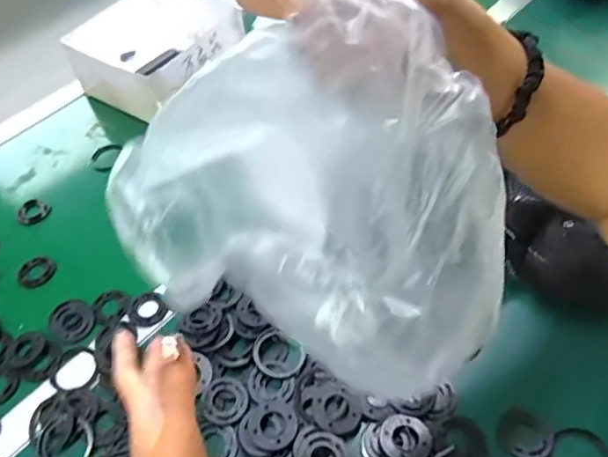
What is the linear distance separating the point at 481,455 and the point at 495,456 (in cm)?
1.1

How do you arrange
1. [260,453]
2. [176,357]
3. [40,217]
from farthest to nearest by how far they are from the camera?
[40,217] → [260,453] → [176,357]

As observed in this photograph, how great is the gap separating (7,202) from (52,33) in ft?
4.530

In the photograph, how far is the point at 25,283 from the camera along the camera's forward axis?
604 mm

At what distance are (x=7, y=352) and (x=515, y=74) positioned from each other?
1.771 feet

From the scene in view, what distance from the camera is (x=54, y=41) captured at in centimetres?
185.3

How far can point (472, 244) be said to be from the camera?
275 mm

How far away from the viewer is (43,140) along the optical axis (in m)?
0.785

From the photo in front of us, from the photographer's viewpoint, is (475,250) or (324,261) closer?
(475,250)

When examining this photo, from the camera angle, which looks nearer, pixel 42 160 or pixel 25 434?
pixel 25 434

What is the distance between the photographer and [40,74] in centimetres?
191.8

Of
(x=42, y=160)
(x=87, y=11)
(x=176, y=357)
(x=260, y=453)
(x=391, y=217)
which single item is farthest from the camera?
(x=87, y=11)

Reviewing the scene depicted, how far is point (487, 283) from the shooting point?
283 millimetres

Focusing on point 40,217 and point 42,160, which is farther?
point 42,160

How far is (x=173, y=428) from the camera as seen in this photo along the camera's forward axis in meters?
0.314

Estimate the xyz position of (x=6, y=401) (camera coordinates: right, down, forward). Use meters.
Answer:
(-0.294, 0.172, 0.503)

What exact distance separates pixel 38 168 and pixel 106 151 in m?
0.098

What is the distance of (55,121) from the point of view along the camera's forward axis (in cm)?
82.3

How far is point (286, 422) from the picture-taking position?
0.461m

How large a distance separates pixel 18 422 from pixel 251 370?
22.9cm

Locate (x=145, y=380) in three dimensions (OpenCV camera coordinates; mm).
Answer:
(-113, 109, 367)

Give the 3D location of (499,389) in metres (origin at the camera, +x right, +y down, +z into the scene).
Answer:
(0.195, 0.161, 0.521)

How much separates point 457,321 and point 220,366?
0.946 ft
